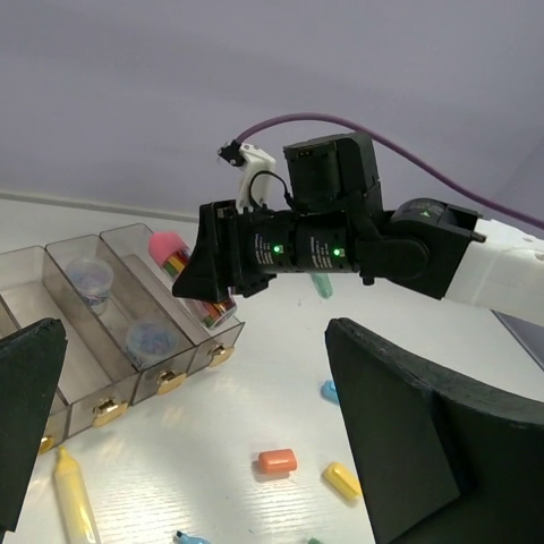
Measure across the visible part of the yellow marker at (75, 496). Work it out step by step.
Real size ≈ 2.7 cm
Endpoints: (57, 501), (87, 493)
Size in the image = √((87 − 57)² + (501 − 493)²) = 31 px
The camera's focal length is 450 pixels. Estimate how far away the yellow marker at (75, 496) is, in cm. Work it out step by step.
Distance = focal length × real size ÷ size in the image = 450 × 2.7 ÷ 31 = 39.2 cm
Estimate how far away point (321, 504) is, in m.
0.476
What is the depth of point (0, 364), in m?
0.108
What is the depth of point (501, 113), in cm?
82.5
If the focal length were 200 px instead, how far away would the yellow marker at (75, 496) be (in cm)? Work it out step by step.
Distance = focal length × real size ÷ size in the image = 200 × 2.7 ÷ 31 = 17.4 cm
